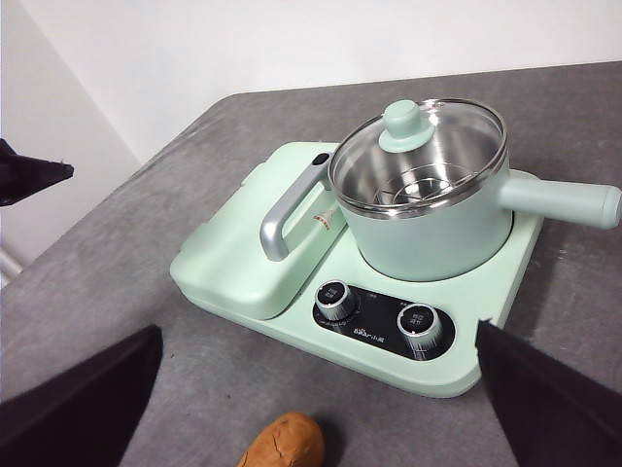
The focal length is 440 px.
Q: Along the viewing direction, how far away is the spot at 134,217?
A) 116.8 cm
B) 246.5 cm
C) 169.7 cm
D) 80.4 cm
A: D
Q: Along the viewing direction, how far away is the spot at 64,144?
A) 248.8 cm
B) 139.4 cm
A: B
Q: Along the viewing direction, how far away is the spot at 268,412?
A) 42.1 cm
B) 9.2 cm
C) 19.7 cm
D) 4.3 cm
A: A
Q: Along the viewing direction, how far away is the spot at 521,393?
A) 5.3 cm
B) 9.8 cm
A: B
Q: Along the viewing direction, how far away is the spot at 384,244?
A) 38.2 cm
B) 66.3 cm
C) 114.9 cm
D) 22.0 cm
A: A
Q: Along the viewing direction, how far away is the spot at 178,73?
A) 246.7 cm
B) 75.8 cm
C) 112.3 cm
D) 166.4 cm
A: C
